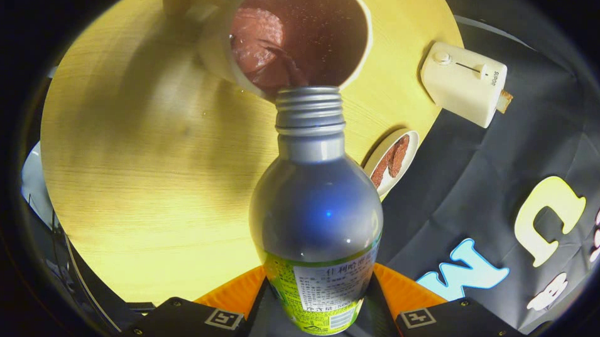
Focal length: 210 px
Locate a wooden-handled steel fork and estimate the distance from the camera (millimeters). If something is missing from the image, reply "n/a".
n/a
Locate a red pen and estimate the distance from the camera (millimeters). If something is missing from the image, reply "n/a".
n/a
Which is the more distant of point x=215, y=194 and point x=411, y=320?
point x=215, y=194
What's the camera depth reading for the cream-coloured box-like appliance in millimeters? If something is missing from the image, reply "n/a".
275
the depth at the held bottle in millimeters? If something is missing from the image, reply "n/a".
73
